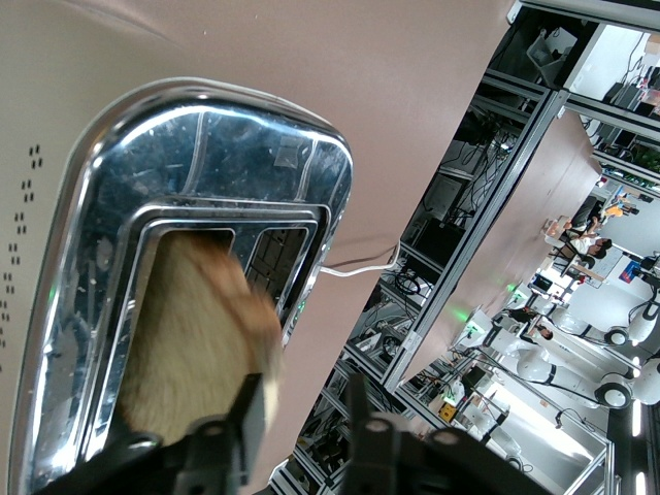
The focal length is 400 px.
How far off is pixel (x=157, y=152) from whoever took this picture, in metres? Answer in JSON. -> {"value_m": 0.129}
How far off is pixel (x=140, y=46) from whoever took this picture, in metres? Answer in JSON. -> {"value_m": 0.275}
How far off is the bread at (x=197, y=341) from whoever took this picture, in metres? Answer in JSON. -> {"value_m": 0.166}
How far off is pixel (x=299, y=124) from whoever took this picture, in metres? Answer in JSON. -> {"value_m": 0.173}
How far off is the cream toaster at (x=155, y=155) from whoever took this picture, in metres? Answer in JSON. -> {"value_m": 0.129}
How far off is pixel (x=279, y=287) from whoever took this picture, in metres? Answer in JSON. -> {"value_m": 0.234}
